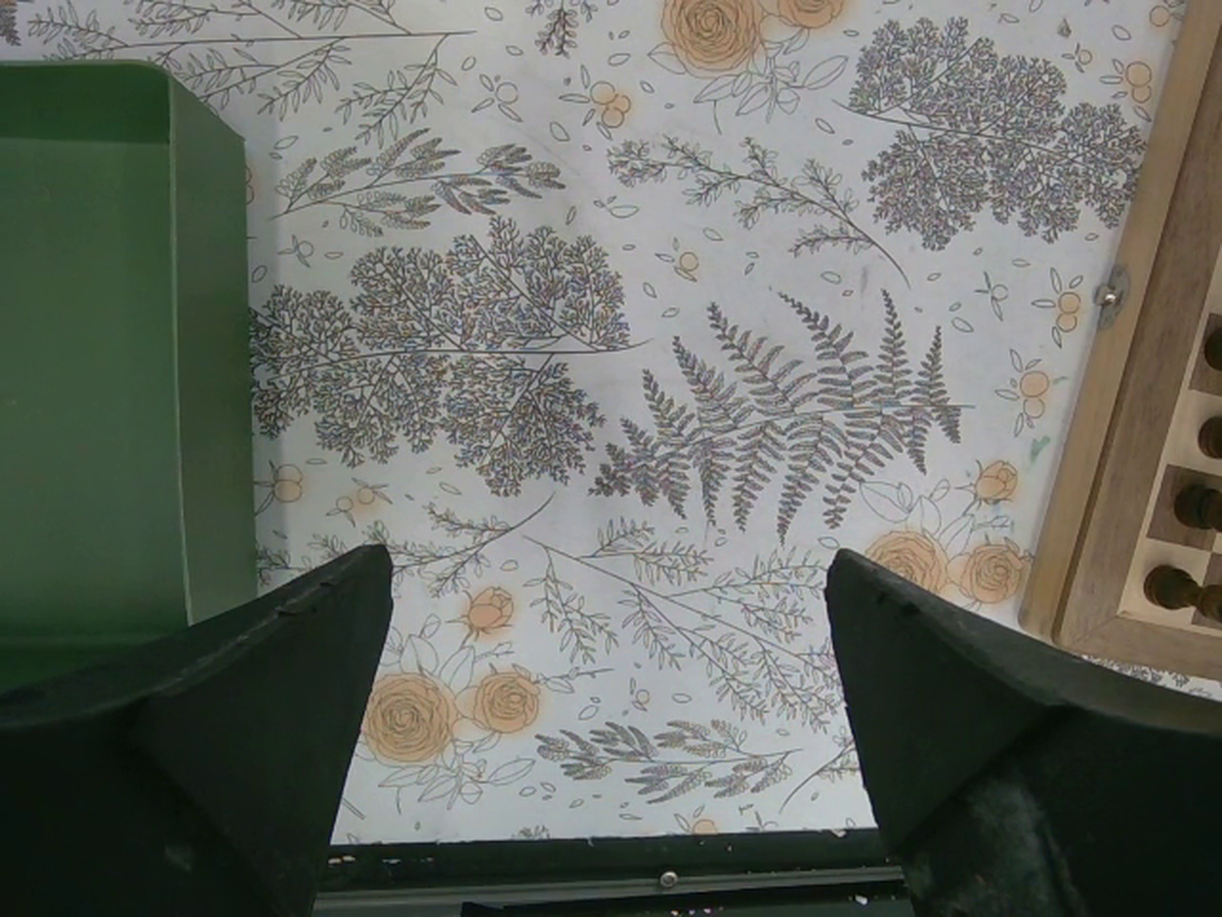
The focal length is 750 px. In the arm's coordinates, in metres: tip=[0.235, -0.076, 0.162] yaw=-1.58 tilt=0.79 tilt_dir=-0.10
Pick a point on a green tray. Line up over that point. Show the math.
Green tray: pixel (125, 323)
Spot straight below the gripper: (574, 485)
Gap right in the image ≈ -0.170 m
Gap up in the image ≈ 0.060 m
Image right, in the arm's axes = (cos(yaw), sin(yaw)) = (cos(-1.58), sin(-1.58)) = (-0.009, -1.000)
Image up, in the arm's axes = (-sin(yaw), cos(yaw)) = (1.000, -0.009)
Move = gap right × image right + gap up × image up = -0.170 × (-0.009, -1.000) + 0.060 × (1.000, -0.009) = (0.062, 0.169) m
Goal = tip + move = (0.235, -0.076) + (0.062, 0.169) = (0.297, 0.093) m
Length of the move = √(0.062² + 0.169²) = 0.180 m
Lined up before the move (within 0.02 m)? 0.180 ≥ 0.02, so no
